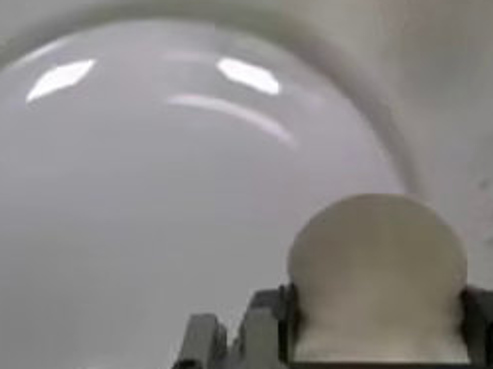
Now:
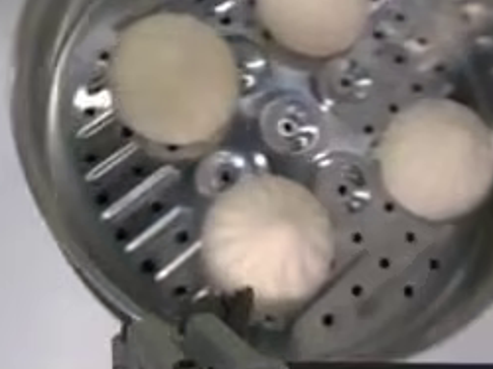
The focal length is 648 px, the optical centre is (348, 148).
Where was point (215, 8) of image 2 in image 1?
out of view
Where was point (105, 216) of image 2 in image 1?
out of view
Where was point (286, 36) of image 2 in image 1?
out of view
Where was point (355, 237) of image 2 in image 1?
out of view
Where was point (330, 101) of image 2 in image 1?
out of view
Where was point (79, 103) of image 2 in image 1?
out of view
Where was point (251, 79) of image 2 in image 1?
out of view
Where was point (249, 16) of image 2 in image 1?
out of view
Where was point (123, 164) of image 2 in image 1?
out of view
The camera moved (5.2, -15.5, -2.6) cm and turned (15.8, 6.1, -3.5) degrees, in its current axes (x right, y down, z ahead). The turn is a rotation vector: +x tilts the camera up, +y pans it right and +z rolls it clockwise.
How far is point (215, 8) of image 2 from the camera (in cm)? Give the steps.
In image 1: out of view, so can't triangulate
Depth ≈ 42.1 cm
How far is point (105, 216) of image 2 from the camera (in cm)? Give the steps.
In image 1: out of view, so can't triangulate
Depth ≈ 36.0 cm
